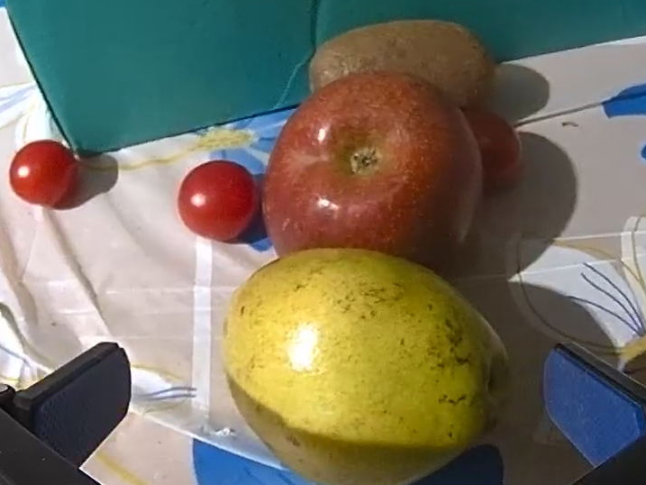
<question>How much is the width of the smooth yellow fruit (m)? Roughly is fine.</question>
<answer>0.05 metres</answer>
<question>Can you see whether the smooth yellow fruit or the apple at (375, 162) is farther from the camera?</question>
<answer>the apple</answer>
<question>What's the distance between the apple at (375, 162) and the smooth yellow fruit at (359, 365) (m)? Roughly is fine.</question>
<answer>0.07 metres</answer>
